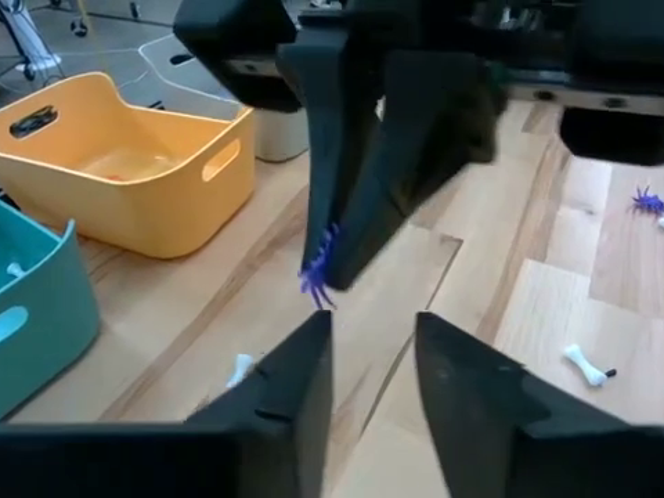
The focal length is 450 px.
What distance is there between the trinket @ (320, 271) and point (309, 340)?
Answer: roughly 62 millimeters
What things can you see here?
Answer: Colored bins, small purple spider-like trinkets, white bone-shaped trinkets, black robot grippers and a wooden table.
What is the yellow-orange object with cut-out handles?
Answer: It is an open plastic bin.
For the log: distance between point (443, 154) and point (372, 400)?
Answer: It comes to 141 millimeters.
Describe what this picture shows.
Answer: A black robot gripper holds a small purple trinket above a wooden table, with other trinkets and some bins around it and another gripper's jaws in the foreground.
